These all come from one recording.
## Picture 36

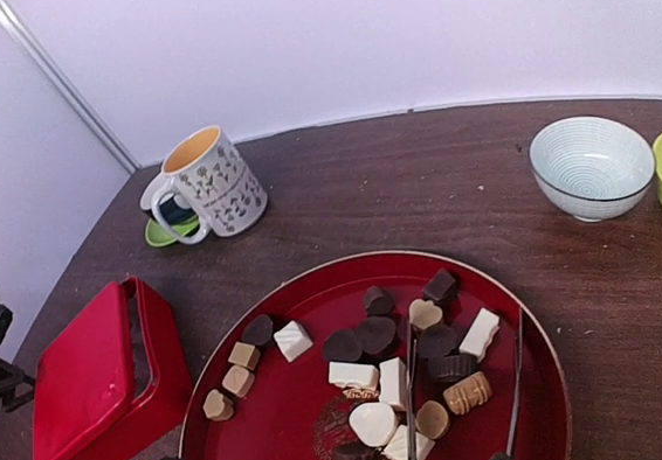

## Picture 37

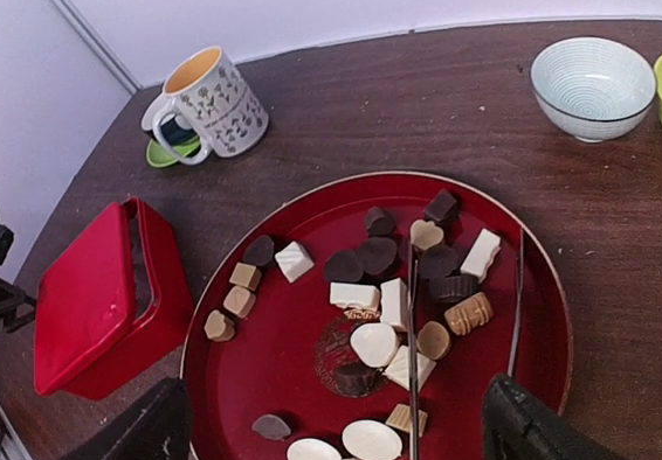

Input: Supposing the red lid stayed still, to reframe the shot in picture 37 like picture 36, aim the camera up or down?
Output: Up.
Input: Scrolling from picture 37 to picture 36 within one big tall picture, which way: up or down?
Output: Up.
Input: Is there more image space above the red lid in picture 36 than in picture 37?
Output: Yes.
